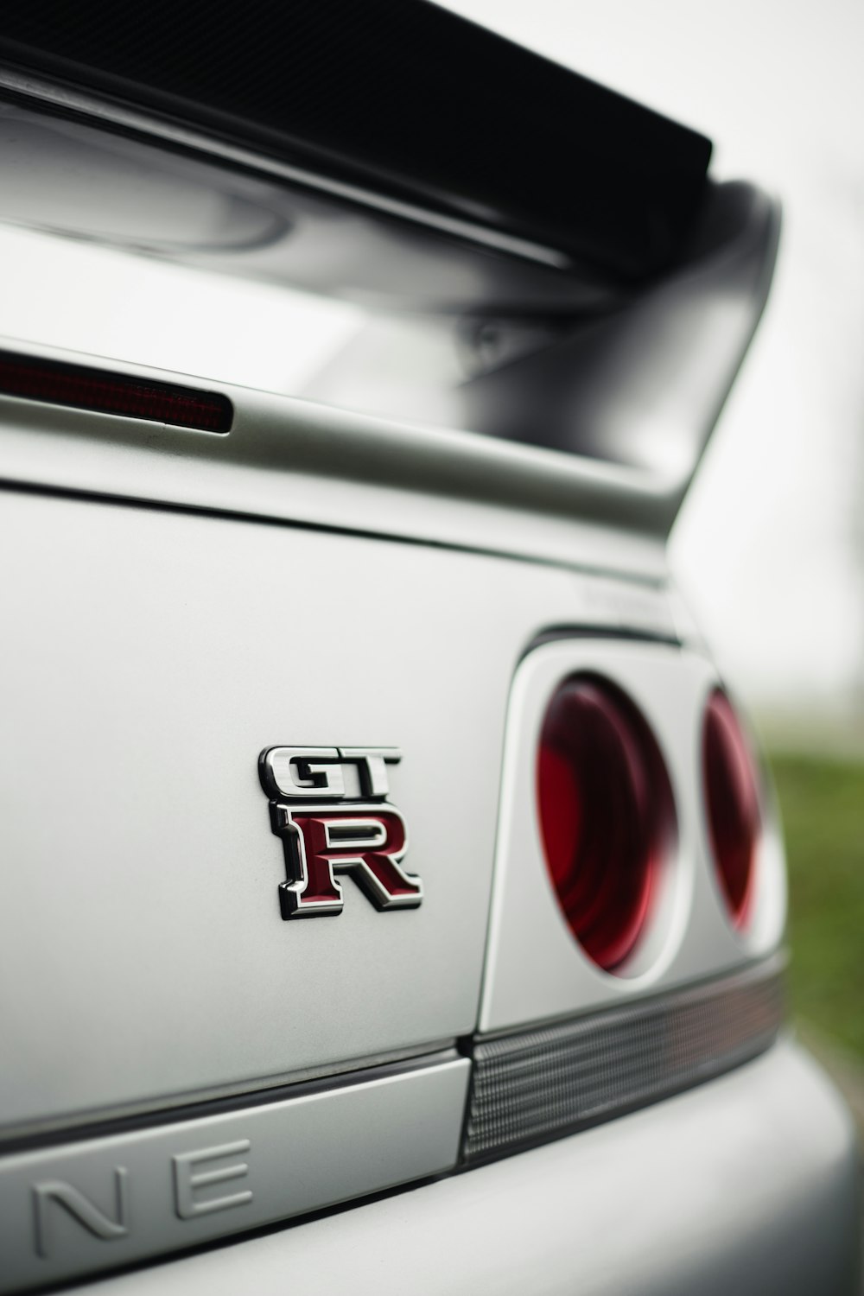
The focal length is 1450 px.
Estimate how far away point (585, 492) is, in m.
0.77
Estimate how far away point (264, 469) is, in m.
0.63
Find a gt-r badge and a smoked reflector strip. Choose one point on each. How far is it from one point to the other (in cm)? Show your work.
Gt-r badge: pixel (337, 827), depth ~ 61.7 cm
Smoked reflector strip: pixel (615, 1060), depth ~ 71.7 cm
Gap in the image plane ~ 18.3 cm
Depth gap = 71.7 - 61.7 = 10.0 cm
Distance = sqrt(gap in the image plane**2 + depth gap**2) = sqrt(18.3**2 + 10.0**2) = 20.9 cm
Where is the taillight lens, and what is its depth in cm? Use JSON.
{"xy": [604, 816], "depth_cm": 75.8}
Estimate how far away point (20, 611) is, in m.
0.56
